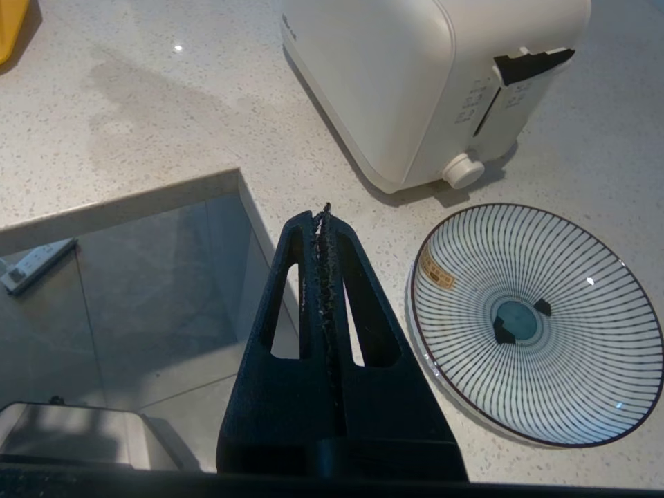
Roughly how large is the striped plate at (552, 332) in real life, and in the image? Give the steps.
True span ≈ 19.4 cm
Edges: (413, 265), (661, 386)
Span in pixels = √((661 − 413)² + (386 − 265)²) = 276 px
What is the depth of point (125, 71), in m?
0.45
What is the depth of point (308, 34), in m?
0.39
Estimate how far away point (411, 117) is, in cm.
30.5
